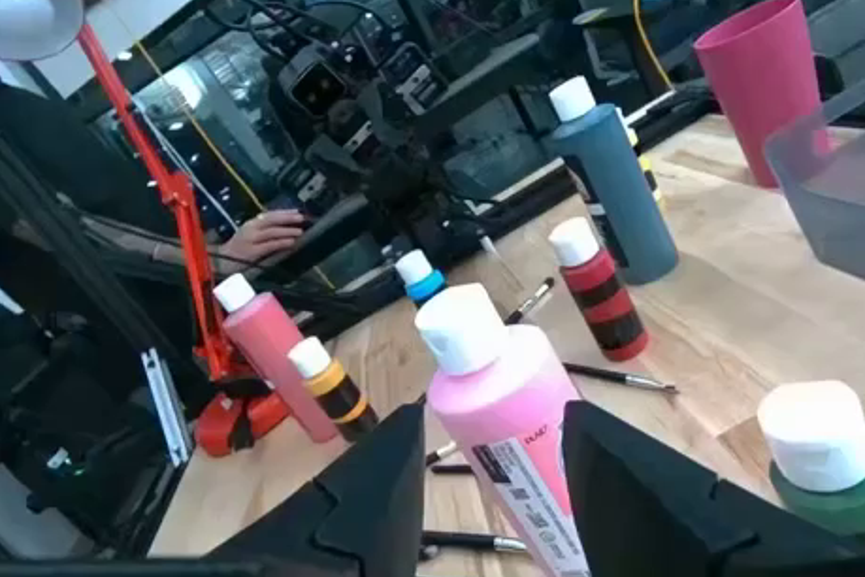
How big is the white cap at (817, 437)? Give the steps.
Real span ~ 3.2 cm
Endpoints: (800, 383), (835, 491)
Span in the image = sqrt((835 - 800)**2 + (491 - 383)**2) = 114 px
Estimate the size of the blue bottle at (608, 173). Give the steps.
Real span ~ 16.7 cm
Endpoints: (562, 86), (663, 276)
Span in the image = sqrt((663 - 562)**2 + (276 - 86)**2) = 215 px
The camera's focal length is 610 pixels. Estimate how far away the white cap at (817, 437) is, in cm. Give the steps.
Depth = focal length * real span / span in the image = 610 * 3.2 / 114 = 17.1 cm
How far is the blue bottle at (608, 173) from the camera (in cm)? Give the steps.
Depth = focal length * real span / span in the image = 610 * 16.7 / 215 = 47.4 cm
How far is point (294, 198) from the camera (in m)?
0.592
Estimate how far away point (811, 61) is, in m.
0.462
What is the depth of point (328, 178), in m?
0.574
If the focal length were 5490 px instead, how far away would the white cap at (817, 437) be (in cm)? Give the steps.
Depth = focal length * real span / span in the image = 5490 * 3.2 / 114 = 154.1 cm
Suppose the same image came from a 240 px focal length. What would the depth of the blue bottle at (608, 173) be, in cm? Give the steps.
Depth = focal length * real span / span in the image = 240 * 16.7 / 215 = 18.6 cm
